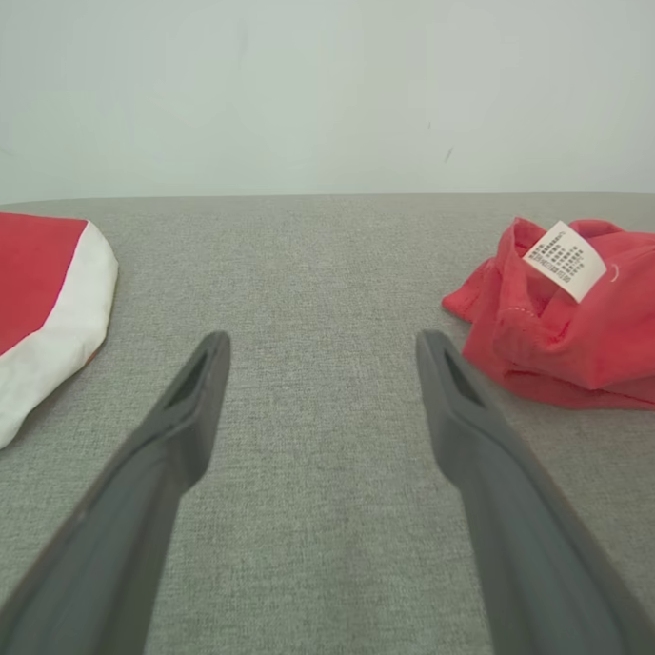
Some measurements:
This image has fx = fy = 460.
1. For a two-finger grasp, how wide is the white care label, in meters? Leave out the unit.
0.032
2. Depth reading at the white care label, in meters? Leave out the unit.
0.219
